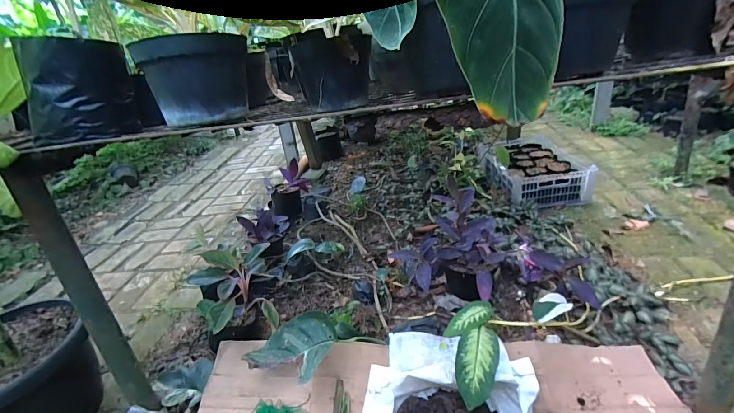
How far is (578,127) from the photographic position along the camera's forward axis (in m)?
2.081

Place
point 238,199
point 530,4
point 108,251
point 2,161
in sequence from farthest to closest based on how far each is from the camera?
point 238,199, point 108,251, point 2,161, point 530,4

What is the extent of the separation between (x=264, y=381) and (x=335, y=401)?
6.40 inches

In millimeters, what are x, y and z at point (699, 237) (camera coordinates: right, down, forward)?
(1057, 100, 1116)

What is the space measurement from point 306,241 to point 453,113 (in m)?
0.815

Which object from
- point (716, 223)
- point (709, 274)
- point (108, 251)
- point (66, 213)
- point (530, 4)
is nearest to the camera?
point (530, 4)

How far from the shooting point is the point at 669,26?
0.500m

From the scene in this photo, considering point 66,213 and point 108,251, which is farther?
point 66,213

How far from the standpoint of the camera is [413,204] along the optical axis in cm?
154.1

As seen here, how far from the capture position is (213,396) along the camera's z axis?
76.2 cm

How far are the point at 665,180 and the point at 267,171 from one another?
76.19 inches

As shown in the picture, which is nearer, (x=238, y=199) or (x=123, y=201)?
(x=238, y=199)

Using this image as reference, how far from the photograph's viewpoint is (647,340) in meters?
0.806

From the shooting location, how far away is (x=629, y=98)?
2260 mm

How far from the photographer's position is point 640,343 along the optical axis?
810mm

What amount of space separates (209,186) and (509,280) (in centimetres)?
170.8

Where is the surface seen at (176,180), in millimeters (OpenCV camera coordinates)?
(-1194, -163, 2201)

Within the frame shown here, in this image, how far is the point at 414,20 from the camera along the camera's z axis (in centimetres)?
40.5

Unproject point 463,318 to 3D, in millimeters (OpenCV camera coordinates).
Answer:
(203, 236, 742)

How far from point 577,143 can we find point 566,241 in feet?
3.069

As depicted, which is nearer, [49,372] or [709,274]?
[49,372]

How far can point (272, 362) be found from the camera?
722 millimetres

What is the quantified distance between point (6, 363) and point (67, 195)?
2.013 metres
